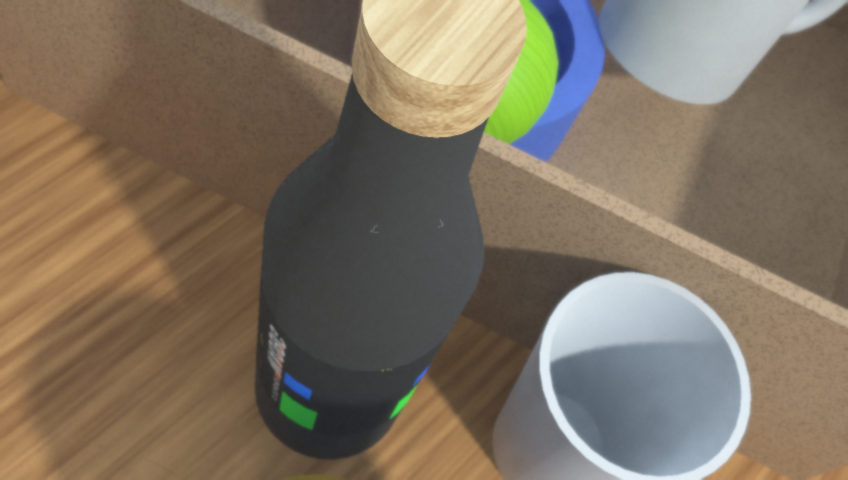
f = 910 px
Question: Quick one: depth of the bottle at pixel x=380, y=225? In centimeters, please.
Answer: It's about 20.4 centimeters away.

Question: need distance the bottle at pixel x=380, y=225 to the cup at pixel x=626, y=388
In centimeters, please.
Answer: I get 18.1 centimeters.

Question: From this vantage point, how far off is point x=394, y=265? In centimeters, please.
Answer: It's about 21.3 centimeters away.

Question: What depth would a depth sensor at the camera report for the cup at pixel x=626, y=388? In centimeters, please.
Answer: Looks like 35.1 centimeters.

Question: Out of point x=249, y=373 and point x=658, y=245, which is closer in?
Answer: That's point x=658, y=245.

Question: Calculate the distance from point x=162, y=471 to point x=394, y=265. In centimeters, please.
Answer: About 17.8 centimeters apart.

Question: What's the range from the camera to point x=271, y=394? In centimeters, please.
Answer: Roughly 31.4 centimeters.

